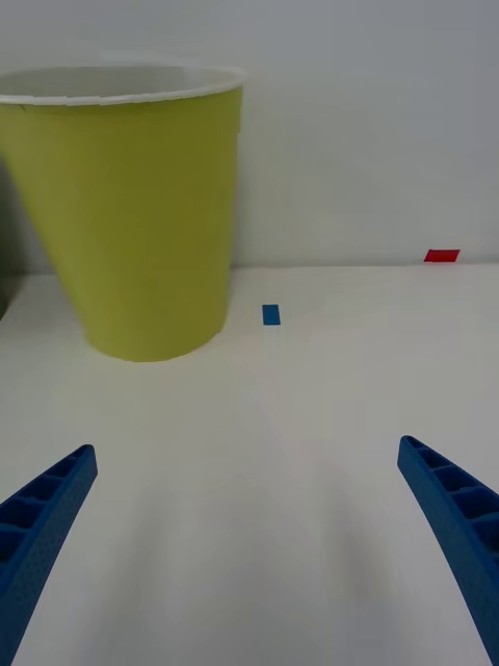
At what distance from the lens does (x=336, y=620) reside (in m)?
0.233

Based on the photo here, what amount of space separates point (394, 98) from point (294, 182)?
132 mm

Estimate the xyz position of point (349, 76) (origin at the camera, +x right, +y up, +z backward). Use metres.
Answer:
(0.103, 0.260, -0.408)

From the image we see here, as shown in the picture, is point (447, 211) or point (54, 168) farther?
point (447, 211)

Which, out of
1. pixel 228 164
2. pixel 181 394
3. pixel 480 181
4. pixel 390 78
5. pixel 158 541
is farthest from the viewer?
pixel 480 181

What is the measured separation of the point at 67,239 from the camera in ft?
1.044

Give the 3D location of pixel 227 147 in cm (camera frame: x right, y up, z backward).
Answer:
(-1.6, 14.3, -31.0)

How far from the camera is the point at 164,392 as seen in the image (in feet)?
1.217

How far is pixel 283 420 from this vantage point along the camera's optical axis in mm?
345

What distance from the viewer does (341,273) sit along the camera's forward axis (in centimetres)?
53.5

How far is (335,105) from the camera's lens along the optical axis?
425 millimetres

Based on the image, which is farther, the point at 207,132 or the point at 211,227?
the point at 211,227

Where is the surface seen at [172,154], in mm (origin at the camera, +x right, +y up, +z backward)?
(-52, 122, -276)

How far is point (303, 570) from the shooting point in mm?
253

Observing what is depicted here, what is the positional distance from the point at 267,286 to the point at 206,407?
205mm

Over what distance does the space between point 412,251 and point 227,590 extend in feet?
1.526

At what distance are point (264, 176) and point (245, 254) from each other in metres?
0.105

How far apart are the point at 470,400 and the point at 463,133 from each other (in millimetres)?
297

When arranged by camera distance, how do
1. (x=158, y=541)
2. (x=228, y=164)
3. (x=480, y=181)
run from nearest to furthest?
(x=158, y=541) < (x=228, y=164) < (x=480, y=181)

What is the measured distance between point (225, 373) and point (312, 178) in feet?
0.834

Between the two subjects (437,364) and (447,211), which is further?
(447,211)

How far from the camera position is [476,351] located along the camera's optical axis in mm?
414

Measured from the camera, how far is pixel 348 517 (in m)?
0.280
